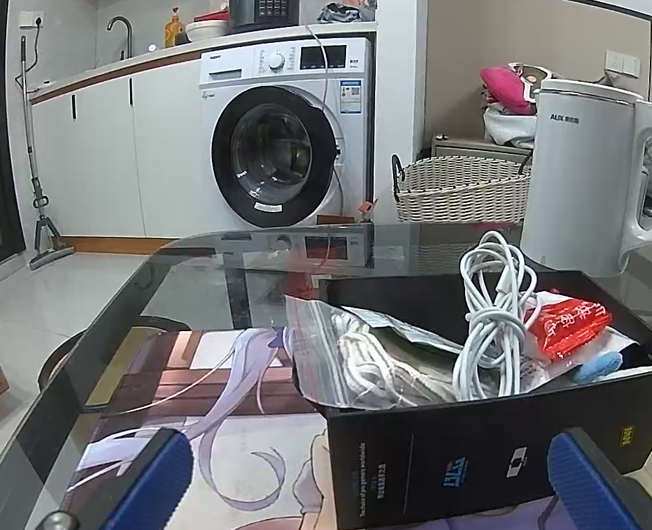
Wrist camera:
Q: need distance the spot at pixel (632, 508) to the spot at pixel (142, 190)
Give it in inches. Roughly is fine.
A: 76 inches
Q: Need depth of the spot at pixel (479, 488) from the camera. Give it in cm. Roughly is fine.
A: 16 centimetres
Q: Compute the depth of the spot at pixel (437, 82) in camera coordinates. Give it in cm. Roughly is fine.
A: 167 centimetres
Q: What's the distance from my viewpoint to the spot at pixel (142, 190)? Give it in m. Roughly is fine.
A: 1.74 metres
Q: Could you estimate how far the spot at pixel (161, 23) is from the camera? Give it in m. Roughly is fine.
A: 1.92 metres
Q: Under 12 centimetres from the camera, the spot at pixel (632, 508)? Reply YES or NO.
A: YES
